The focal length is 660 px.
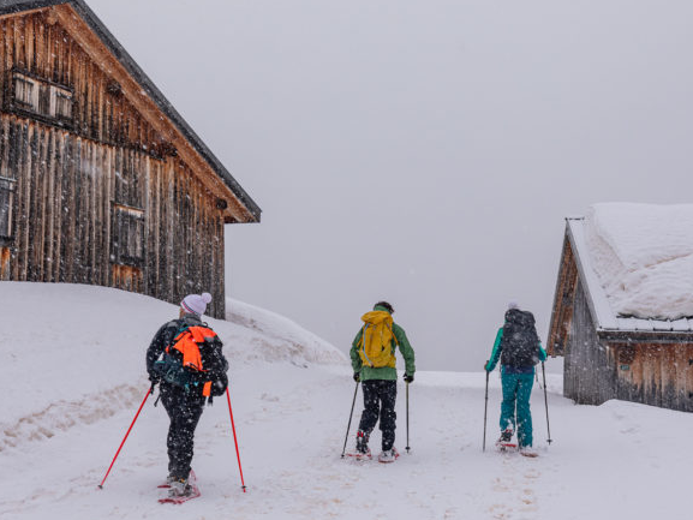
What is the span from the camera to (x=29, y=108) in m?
14.9

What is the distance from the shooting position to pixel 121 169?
1712cm

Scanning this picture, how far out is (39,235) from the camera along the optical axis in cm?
1477

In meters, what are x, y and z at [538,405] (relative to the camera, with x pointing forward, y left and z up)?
(14.85, -4.32, -3.28)

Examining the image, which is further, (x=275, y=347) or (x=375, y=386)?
(x=275, y=347)

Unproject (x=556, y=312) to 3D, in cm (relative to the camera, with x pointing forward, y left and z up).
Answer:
(2043, -644, -164)

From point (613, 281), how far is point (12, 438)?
11681 mm

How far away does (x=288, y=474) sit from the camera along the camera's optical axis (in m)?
7.34

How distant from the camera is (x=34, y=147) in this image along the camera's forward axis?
14960 mm

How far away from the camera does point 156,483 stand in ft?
21.9

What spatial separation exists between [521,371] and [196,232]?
12.4 meters

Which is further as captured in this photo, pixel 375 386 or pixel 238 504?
pixel 375 386

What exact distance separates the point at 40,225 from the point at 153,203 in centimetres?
356

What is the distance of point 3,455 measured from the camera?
23.7ft

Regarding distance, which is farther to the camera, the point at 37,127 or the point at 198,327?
the point at 37,127

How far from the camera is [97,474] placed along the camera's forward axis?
6832mm

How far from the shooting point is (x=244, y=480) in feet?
22.8

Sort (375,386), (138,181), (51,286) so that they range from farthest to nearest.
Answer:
(138,181) → (51,286) → (375,386)

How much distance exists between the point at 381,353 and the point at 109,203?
34.5 feet

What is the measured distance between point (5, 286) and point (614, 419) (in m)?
11.8

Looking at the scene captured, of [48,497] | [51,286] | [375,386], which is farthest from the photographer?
[51,286]

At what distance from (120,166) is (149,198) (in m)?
1.16

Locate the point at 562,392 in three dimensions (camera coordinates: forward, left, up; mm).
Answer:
(20371, -6651, -4086)
